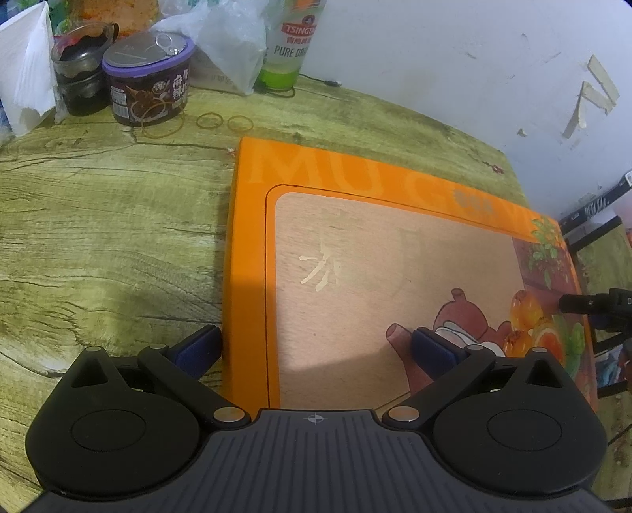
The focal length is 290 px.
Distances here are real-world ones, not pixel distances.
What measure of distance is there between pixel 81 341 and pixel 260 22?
35.1 cm

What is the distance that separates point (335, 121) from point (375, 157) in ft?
0.235

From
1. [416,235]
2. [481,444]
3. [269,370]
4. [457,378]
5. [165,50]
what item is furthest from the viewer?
[165,50]

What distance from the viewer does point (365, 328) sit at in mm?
146

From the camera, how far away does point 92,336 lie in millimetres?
167

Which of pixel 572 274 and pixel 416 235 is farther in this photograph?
pixel 572 274

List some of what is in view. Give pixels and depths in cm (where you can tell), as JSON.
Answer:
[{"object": "green wood-grain table", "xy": [99, 237], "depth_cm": 19.9}, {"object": "purple-lidded tub", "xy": [148, 79], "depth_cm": 21.0}, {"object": "large flat orange gift box", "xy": [395, 257], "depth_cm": 16.9}, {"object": "plastic bag", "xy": [221, 43], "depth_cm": 24.2}, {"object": "dark glass jar", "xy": [81, 75]}, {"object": "green beer can", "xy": [292, 43], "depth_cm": 28.0}]

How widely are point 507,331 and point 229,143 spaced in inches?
12.06

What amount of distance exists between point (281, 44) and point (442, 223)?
0.901ft

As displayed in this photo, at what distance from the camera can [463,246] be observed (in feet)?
0.628

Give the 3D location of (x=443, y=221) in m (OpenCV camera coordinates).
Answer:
(0.089, -0.027, 0.194)

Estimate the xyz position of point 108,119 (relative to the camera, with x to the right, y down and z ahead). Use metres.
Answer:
(-0.240, -0.161, 0.249)

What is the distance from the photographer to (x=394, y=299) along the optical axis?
0.516 feet

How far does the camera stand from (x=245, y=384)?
0.387ft

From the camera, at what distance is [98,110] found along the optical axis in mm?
248

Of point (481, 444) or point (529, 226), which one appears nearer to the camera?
point (481, 444)

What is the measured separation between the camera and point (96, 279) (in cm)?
18.5

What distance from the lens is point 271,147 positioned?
0.577 feet
